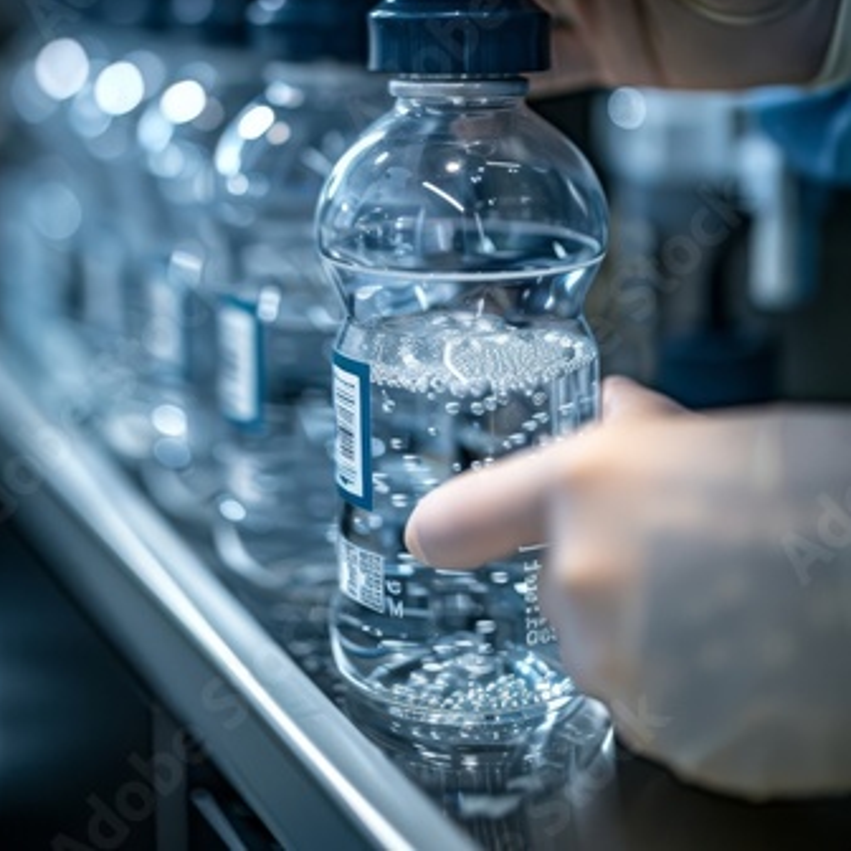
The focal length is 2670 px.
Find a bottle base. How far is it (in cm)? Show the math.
Position in the image: (459, 700)
Edges: (348, 702), (581, 697)
Span in the image = sqrt((581 - 348)**2 + (702 - 697)**2) = 233 px
Actual span ~ 6.0 cm
Distance from the camera = focal length * actual span / span in the image = 2670 * 6.0 / 233 = 68.8 cm
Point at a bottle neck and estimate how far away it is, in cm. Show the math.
Position in the image: (457, 92)
Edges: (391, 92), (525, 92)
Span in the image = 525 - 391 = 134 px
Actual span ~ 3.6 cm
Distance from the camera = focal length * actual span / span in the image = 2670 * 3.6 / 134 = 71.7 cm
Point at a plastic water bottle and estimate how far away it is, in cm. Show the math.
Position in the image: (452, 393)
Edges: (436, 748), (467, 84)
Span in the image = sqrt((467 - 436)**2 + (748 - 84)**2) = 665 px
Actual span ~ 17.8 cm
Distance from the camera = focal length * actual span / span in the image = 2670 * 17.8 / 665 = 71.5 cm
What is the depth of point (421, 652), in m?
0.700
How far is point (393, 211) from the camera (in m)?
0.752
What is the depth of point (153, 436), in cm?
94.1
